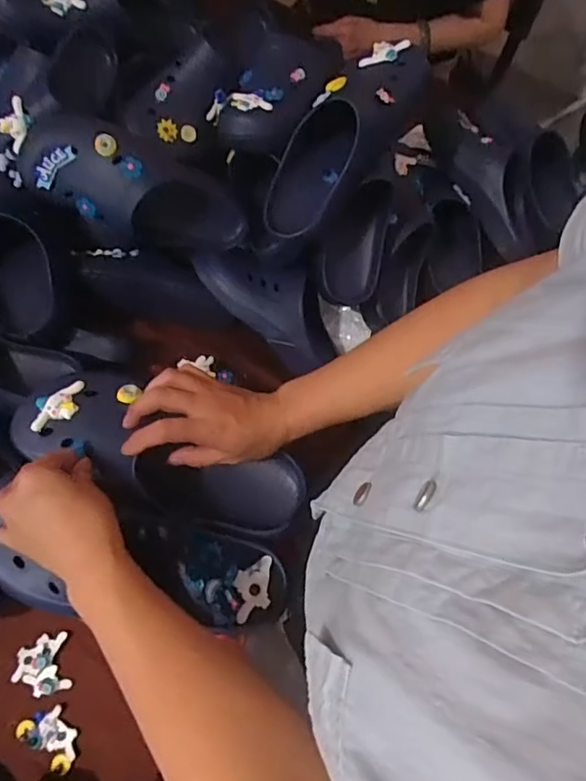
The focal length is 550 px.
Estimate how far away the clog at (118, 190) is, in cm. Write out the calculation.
Opposite edges: (23, 144), (238, 245)
True span ≈ 31.0 cm
Span in pixels = √((238 − 23)² + (245 − 144)²) = 238 px
Distance = focal length × true span ÷ span in pixels = 550 × 31.0 ÷ 238 = 71.6 cm
